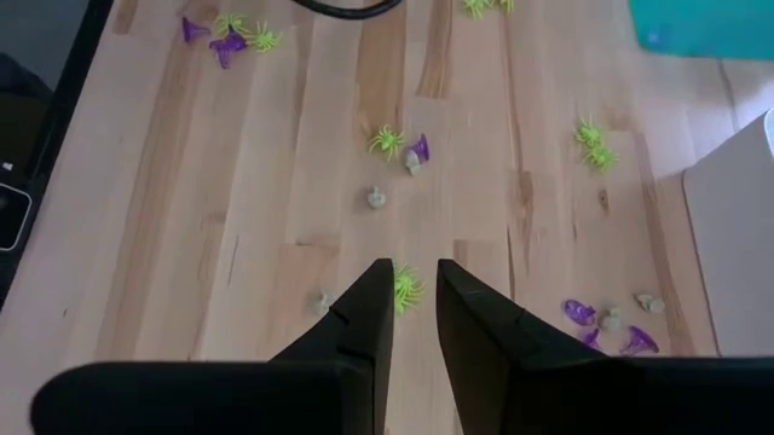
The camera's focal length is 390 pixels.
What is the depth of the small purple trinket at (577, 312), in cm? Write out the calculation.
True size ~ 2.5 cm
Edges: (563, 306), (594, 320)
Size in pixels = sqrt((594 - 563)**2 + (320 - 306)**2) = 34 px
Depth = focal length * true size / size in pixels = 390 * 2.5 / 34 = 28.7 cm
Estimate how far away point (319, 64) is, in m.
0.352
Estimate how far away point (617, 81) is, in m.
0.366
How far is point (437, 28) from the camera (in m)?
0.374
